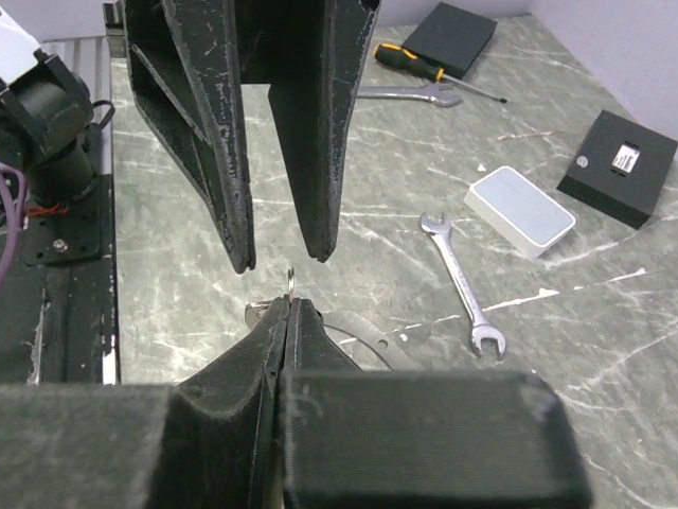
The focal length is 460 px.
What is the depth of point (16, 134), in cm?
38.6
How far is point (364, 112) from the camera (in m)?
0.61
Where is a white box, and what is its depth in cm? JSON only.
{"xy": [503, 196], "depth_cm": 51.3}
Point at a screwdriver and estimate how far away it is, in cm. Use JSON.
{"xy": [391, 55], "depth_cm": 65.6}
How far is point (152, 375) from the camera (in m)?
0.40
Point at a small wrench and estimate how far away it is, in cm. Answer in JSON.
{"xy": [485, 333], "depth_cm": 43.4}
